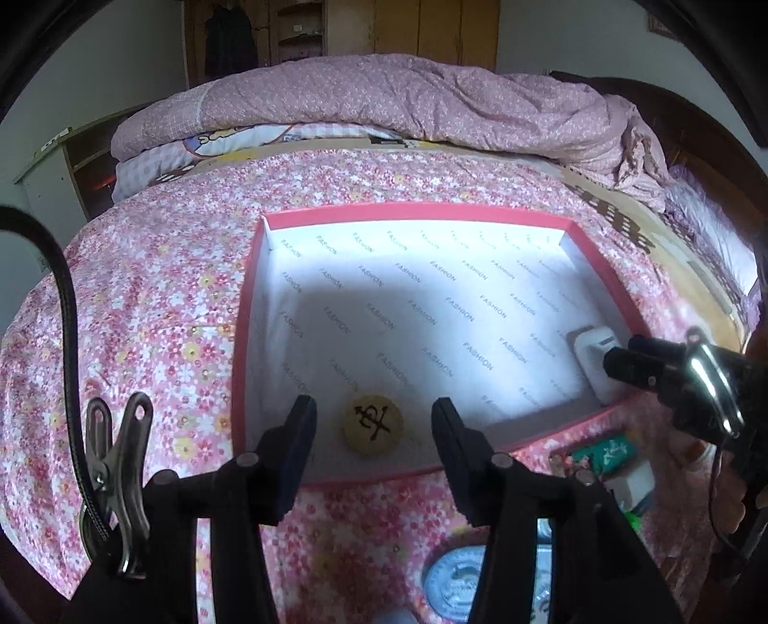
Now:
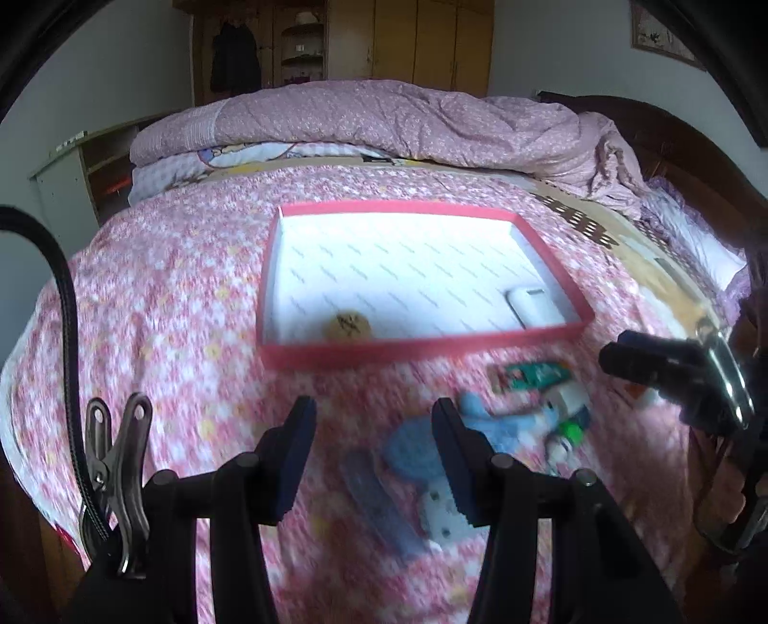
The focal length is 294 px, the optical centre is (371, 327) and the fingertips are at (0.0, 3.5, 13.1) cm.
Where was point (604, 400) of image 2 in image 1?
[658, 467]
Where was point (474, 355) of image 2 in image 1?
[537, 440]
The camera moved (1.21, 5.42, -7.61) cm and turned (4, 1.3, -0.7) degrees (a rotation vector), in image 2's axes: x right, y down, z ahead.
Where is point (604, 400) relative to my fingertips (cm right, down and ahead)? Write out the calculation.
Match in image 1: (658, 467)
Lens distortion: too large to triangulate
Depth ≈ 19.7 cm
Right of the camera ≈ 20.9 cm
Down from the camera ≈ 6.5 cm
Offset = (right, down, depth) - fingertips = (20.9, 6.5, 19.7) - (0.0, 3.5, 13.1) = (20.9, 3.0, 6.6) cm
If I closed now, would that point be between the fingertips? no
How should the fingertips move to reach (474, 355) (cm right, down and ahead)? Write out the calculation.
Match in image 1: (537, 440)
Lens distortion: too large to triangulate
Depth ≈ 21.5 cm
Right of the camera ≈ 7.9 cm
Down from the camera ≈ 2.2 cm
Offset = (right, down, depth) - fingertips = (7.9, 2.2, 21.5) - (0.0, 3.5, 13.1) = (7.9, -1.3, 8.4) cm
If I closed now, would that point be between the fingertips? no
